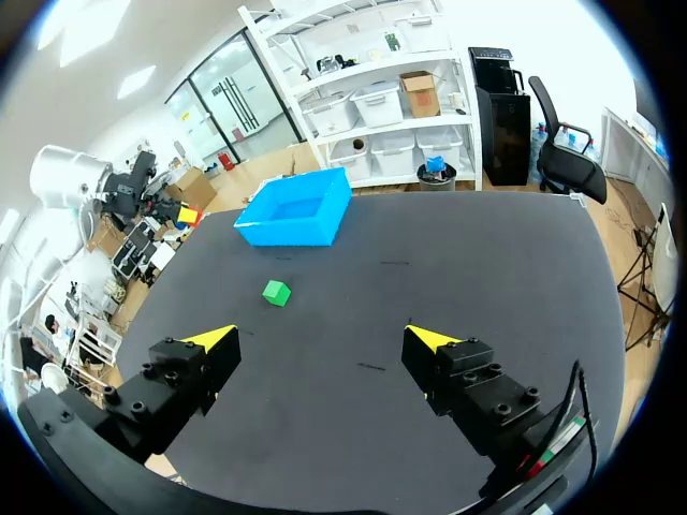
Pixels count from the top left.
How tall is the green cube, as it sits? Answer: It's 27 mm tall.
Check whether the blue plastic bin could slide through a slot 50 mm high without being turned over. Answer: No
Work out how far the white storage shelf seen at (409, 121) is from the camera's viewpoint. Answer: The white storage shelf seen at (409, 121) sits about 1130 mm away.
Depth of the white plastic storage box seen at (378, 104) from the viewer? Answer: I'd say 1084 mm.
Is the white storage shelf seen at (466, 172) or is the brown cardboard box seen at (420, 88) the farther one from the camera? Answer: The white storage shelf lies farther out.
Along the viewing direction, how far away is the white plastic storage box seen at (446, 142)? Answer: 1234 mm.
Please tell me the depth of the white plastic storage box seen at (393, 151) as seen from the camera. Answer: About 1360 mm from the camera.
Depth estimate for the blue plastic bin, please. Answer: The blue plastic bin sits about 532 mm away.
